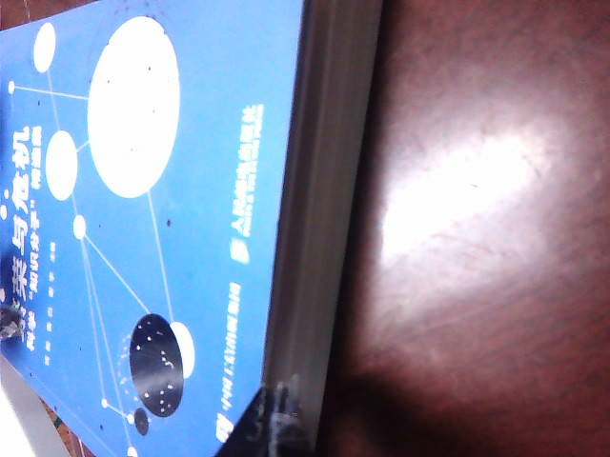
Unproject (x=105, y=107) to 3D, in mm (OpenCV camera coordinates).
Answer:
(-66, -39, 141)

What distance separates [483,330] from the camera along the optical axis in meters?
0.09

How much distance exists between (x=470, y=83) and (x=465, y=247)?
0.113ft

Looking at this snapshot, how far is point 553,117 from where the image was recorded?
0.266 feet

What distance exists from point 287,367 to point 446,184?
0.177ft

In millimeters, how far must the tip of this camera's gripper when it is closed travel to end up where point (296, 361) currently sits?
9

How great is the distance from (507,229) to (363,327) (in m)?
0.04

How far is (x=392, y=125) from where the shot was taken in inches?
4.01

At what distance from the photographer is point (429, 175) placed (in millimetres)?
97

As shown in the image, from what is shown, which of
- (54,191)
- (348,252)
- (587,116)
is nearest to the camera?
(587,116)

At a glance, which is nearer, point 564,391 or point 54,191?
point 564,391

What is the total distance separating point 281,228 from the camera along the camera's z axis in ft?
0.30

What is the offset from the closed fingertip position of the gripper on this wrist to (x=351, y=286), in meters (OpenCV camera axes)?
(0.019, -0.022, 0.015)

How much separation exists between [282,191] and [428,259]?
0.04 m

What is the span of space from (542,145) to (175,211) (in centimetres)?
8.7

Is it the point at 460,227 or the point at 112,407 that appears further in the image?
the point at 112,407

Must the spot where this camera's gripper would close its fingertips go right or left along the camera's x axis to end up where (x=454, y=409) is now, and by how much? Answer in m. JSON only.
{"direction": "right", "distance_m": 0.041}

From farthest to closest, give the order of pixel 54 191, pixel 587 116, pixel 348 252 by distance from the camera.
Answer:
pixel 54 191
pixel 348 252
pixel 587 116

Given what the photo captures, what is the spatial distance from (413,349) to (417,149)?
4.6 centimetres

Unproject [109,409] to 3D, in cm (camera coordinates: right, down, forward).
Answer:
(-6.8, 6.2, 14.7)

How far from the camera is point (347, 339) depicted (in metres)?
0.11

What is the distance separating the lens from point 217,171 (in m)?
0.10

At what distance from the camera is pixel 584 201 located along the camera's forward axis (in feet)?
0.26

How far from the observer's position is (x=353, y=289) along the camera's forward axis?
0.363ft

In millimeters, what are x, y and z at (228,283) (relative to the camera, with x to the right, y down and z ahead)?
(-19, 13, 101)

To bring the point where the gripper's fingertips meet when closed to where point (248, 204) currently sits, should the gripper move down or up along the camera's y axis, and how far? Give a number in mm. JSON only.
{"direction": "up", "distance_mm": 42}

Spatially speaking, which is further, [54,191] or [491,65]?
[54,191]
